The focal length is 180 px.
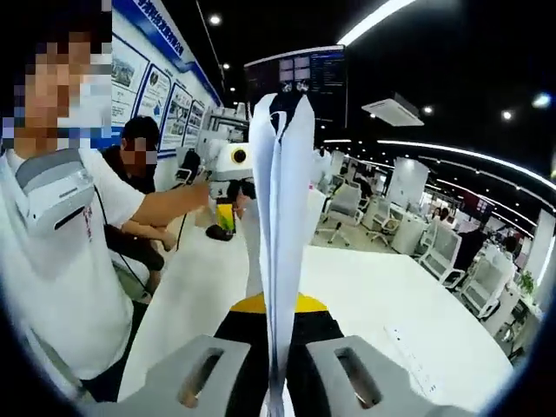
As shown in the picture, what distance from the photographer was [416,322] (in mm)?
377

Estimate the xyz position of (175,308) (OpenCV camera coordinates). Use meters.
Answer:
(-0.287, 0.272, 0.396)

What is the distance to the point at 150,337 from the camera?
0.766 ft

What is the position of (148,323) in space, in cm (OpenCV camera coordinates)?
(-29.7, 25.7, 27.7)

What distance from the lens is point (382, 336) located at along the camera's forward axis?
342 mm

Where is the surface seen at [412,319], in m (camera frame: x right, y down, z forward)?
(0.451, 0.365, 0.409)

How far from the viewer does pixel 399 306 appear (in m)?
0.55

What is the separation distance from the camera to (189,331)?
12.27 inches

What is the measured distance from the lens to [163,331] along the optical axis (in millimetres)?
274

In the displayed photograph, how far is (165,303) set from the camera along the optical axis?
406 millimetres

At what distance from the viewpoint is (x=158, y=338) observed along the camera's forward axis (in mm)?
243

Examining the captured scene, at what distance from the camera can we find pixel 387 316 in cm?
46.8
